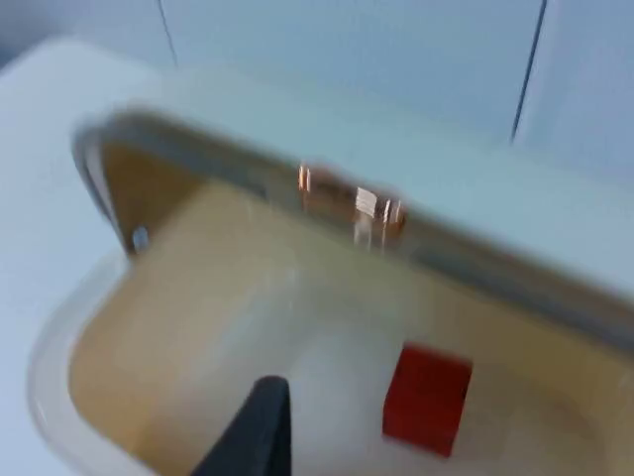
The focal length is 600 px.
(1) How far from the camera would you say the open box at (x=60, y=348) is?
Solution: Approximately 353 mm.
(2) Next: depth of the spot at pixel (x=120, y=331) minus depth of the spot at pixel (x=248, y=449).
Solution: Approximately 286 mm.
(3) camera to the spot at pixel (x=39, y=137) distance pls
Solution: Approximately 679 mm.
(4) Camera-to-spot at pixel (x=385, y=93) range?
Solution: Approximately 566 mm.
